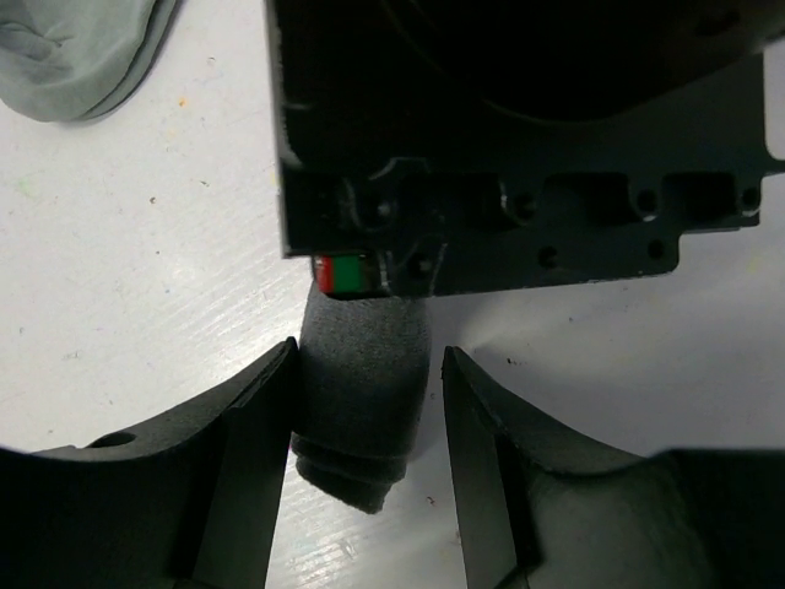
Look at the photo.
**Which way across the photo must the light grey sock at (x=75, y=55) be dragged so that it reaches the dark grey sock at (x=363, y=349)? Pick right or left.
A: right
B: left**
A

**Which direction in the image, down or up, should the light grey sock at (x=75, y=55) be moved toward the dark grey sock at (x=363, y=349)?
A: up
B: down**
B

